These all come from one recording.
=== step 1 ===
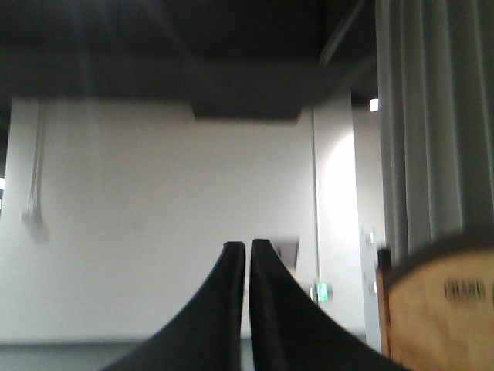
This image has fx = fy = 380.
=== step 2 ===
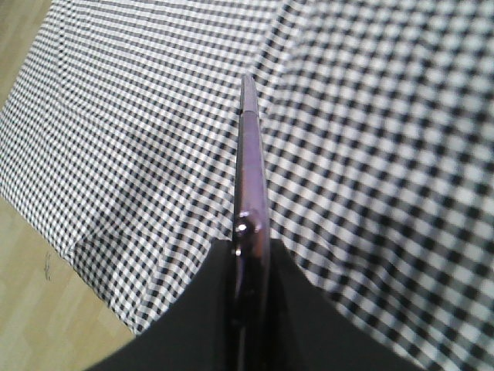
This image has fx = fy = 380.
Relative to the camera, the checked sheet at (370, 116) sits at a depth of 0.391 meters.
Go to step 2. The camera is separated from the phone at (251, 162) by 0.133 meters.
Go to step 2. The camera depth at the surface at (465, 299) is 0.295 meters.
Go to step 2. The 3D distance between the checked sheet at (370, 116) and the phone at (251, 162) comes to 0.291 meters.
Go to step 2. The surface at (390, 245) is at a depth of 0.336 meters.
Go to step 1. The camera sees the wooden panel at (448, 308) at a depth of 1.156 meters.
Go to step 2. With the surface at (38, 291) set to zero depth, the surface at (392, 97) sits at -1.373 meters.
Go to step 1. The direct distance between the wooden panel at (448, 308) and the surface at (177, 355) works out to 1.305 meters.
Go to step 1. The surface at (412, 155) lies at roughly 1.378 meters from the camera.
